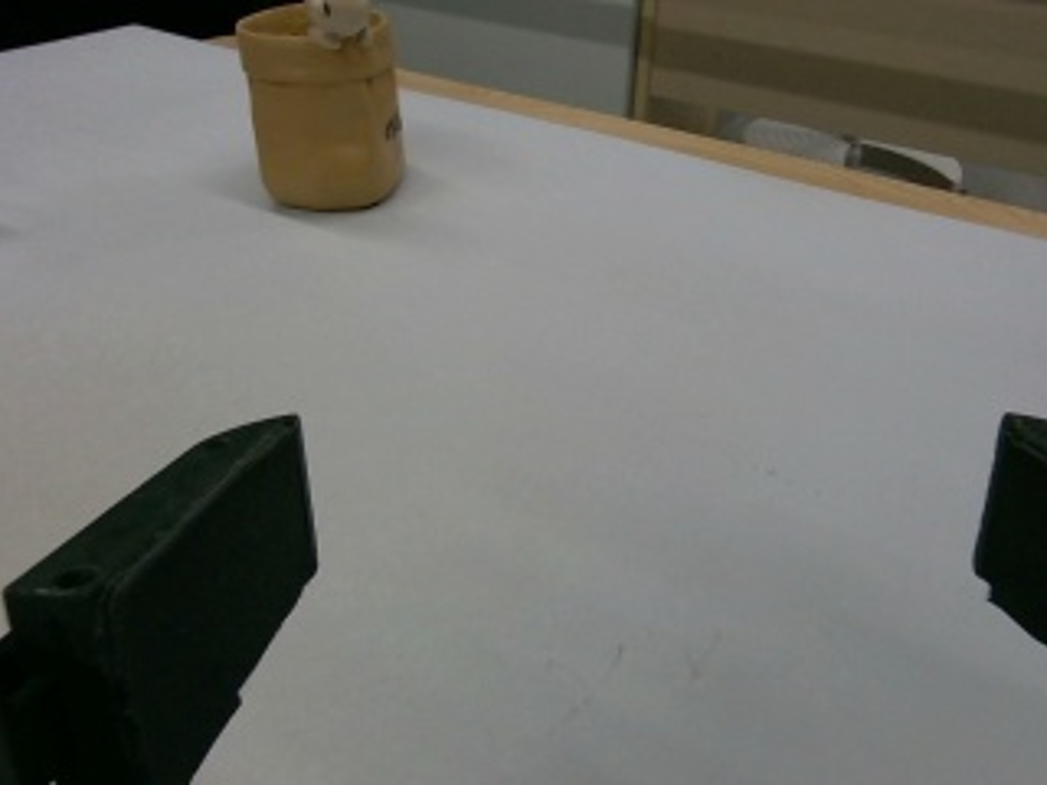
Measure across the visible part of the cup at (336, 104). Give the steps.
Physical size ≈ 6.7 cm
Opposite edges: (254, 119), (399, 93)
Size in the image = sqrt((399 - 254)^2 + (119 - 93)^2) = 147 px
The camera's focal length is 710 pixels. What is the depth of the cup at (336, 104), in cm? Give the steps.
Depth = focal length * physical size / size in the image = 710 * 6.7 / 147 = 32.4 cm
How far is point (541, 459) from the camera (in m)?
0.22
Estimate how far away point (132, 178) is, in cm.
36.6
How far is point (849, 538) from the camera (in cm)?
20.3
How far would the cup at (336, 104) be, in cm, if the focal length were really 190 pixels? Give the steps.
Depth = focal length * physical size / size in the image = 190 * 6.7 / 147 = 8.7 cm
